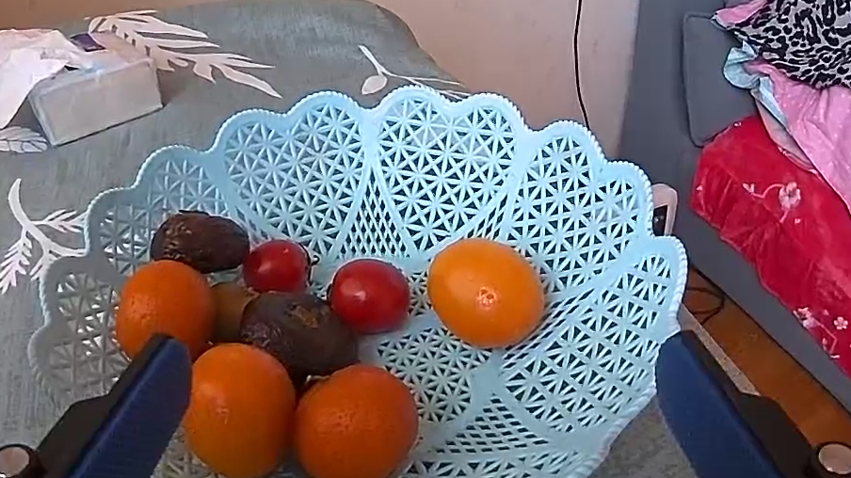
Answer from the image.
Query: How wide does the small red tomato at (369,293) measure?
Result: 1.2 inches
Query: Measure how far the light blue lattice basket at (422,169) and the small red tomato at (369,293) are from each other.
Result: 3.2 inches
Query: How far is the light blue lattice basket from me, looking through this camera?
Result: 10.6 inches
